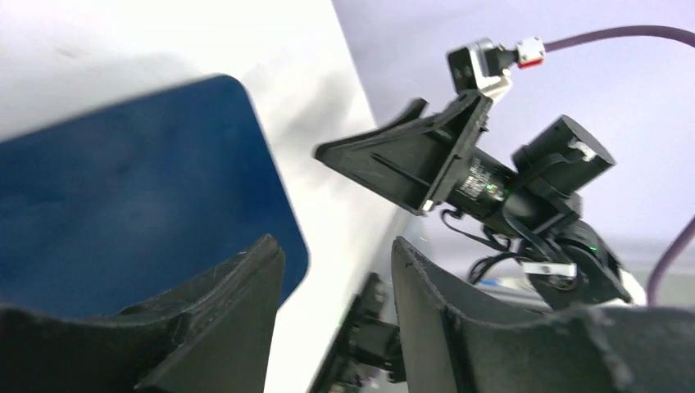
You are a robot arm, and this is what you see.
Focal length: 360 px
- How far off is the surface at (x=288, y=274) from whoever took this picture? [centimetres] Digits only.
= 30
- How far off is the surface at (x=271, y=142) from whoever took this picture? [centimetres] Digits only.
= 37
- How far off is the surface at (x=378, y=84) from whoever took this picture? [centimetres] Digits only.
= 56
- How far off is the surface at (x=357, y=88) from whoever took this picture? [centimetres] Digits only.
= 51
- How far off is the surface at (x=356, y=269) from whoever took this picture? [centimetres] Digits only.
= 52
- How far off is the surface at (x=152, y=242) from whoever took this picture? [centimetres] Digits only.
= 20
